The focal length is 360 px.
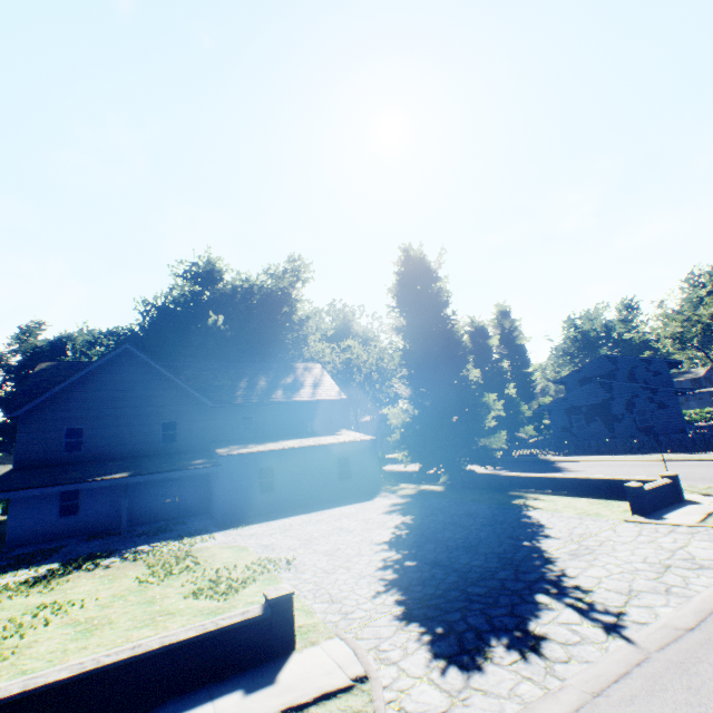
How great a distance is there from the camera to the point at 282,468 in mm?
21344

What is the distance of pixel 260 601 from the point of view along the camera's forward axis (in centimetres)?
831

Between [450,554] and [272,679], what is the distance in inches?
244

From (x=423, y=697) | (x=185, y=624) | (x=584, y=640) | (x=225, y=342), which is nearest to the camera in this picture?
(x=423, y=697)

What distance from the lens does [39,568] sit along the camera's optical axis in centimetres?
1352

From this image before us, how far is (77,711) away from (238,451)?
53.2 ft

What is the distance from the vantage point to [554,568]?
8.17 metres

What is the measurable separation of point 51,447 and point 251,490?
11.9 m

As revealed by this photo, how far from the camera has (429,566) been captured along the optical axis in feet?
30.5

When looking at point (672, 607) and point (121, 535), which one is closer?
point (672, 607)

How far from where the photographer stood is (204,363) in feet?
98.9

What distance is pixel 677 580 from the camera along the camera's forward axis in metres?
6.93

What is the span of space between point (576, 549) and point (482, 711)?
648cm

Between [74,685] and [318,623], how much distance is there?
3.83m

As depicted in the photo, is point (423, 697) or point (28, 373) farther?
point (28, 373)

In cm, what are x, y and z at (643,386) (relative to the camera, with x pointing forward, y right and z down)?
(3155, 2539, 261)

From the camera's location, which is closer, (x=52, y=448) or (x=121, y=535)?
(x=121, y=535)

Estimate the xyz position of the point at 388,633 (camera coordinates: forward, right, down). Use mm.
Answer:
(6246, 556, 4850)

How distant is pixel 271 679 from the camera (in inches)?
207

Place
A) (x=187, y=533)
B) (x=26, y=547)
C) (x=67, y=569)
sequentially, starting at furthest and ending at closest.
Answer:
(x=26, y=547), (x=187, y=533), (x=67, y=569)

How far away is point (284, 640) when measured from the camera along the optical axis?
19.5 ft

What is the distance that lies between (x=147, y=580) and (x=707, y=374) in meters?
106

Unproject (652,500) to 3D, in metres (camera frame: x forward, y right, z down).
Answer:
(11.93, 9.90, 4.83)
